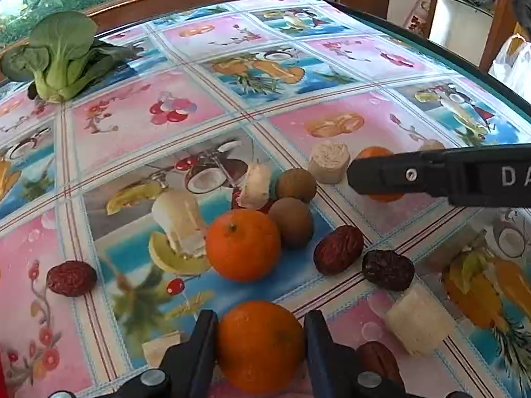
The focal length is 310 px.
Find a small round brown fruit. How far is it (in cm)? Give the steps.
Position in the image: (292, 215)
Endpoints: (282, 198), (305, 246)
Size in pixels = sqrt((305 - 282)^2 + (246 - 198)^2) = 53 px
True size ≈ 2.6 cm
Depth = focal length * true size / size in pixels = 310 * 2.6 / 53 = 15.2 cm
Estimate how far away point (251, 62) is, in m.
0.30
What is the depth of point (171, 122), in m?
0.23
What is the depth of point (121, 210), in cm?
17.7
